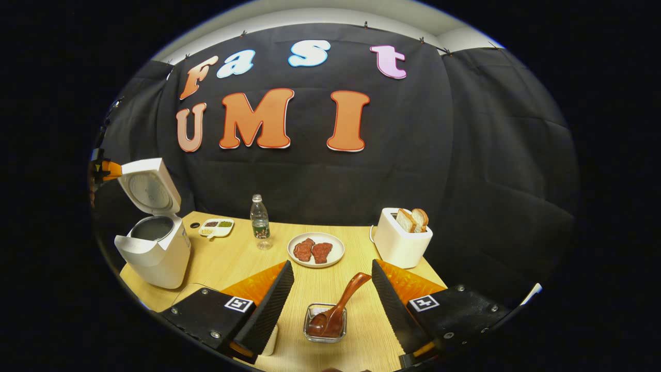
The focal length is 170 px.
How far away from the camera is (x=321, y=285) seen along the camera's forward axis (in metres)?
0.375

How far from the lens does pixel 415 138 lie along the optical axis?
647mm

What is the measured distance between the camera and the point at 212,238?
0.523 metres

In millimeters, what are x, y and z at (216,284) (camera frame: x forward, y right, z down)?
(300, -321, 301)

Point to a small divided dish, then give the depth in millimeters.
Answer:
(217, 227), 584 millimeters

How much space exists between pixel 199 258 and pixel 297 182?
0.532 metres

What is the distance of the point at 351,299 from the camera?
326 millimetres

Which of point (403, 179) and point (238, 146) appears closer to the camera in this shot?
point (238, 146)

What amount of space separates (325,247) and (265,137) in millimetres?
540

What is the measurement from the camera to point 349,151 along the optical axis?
66.0 centimetres

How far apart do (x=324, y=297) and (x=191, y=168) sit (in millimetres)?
889

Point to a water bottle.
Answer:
[260, 219]

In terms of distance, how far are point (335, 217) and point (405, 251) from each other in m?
0.407

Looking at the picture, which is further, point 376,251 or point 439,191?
point 439,191

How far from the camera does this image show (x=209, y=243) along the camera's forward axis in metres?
0.485

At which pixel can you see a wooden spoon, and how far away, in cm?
[343,299], 23.8 cm

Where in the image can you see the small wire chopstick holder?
(326,339)

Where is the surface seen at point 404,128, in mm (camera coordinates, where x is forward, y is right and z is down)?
(632, 318, -305)

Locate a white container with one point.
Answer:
(271, 341)

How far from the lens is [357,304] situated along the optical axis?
0.309 metres

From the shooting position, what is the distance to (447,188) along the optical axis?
2.255 ft

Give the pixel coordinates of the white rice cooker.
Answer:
(155, 253)

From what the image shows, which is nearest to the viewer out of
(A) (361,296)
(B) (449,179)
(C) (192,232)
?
(A) (361,296)
